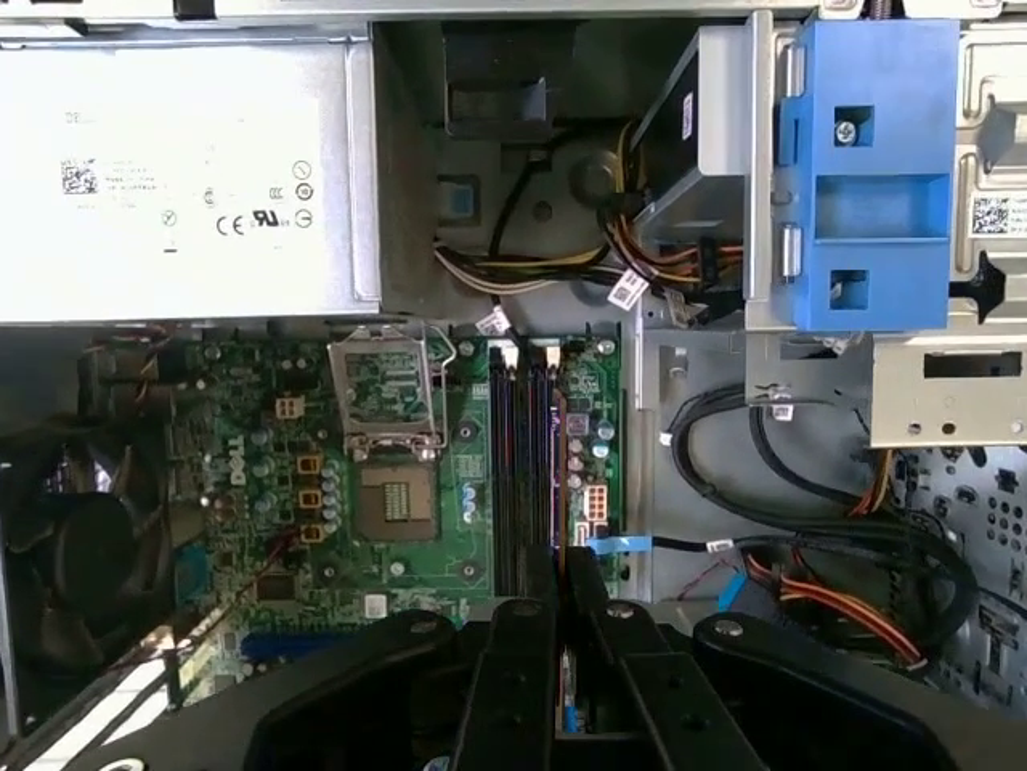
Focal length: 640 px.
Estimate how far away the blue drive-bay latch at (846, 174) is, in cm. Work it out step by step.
Actual span: about 4.5 cm
Edges: (777, 173), (952, 178)
Apparent span = sqrt((952 - 777)^2 + (178 - 173)^2) = 175 px
Distance from the camera = focal length * actual span / apparent span = 640 * 4.5 / 175 = 16.5 cm
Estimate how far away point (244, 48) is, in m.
0.18
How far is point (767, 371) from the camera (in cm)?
28.6
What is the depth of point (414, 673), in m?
0.10
